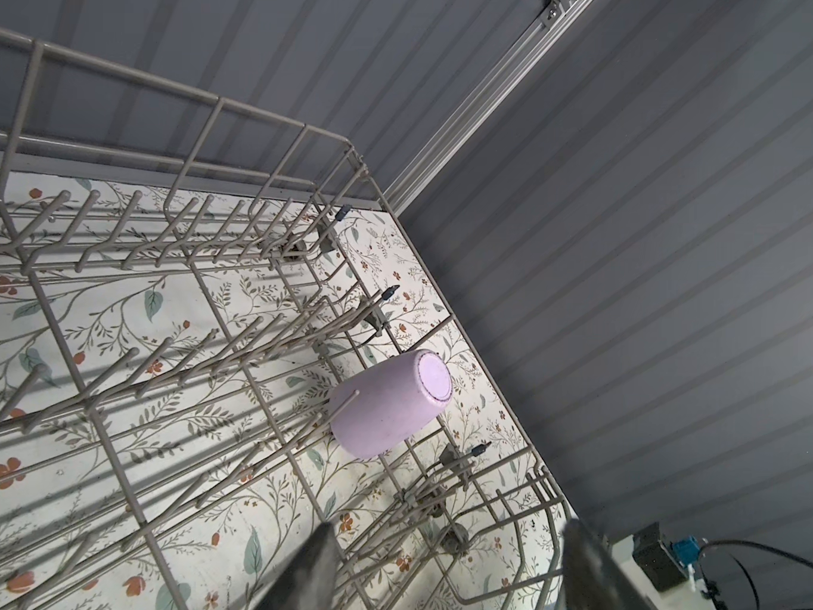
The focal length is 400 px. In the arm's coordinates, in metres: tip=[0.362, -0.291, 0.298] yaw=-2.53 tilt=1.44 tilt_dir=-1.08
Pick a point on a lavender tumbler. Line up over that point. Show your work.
Lavender tumbler: pixel (403, 389)
Spot straight below the gripper: below the image
Error right in the image: about 0.080 m
Error up in the image: about 0.192 m
Image right, in the arm's axes = (cos(yaw), sin(yaw)) = (cos(-2.53), sin(-2.53)) = (-0.819, -0.574)
Image up, in the arm's axes = (-sin(yaw), cos(yaw)) = (0.574, -0.819)
Move = error right * image right + error up * image up = 0.080 * (-0.819, -0.574) + 0.192 * (0.574, -0.819) = (0.045, -0.203) m
New position = tip + move = (0.362, -0.291) + (0.045, -0.203) = (0.407, -0.494) m
Length of the move = sqrt(0.045^2 + (-0.203)^2) = 0.208 m
Lined up before moving (within 0.02 m)? 0.208 >= 0.02, so no
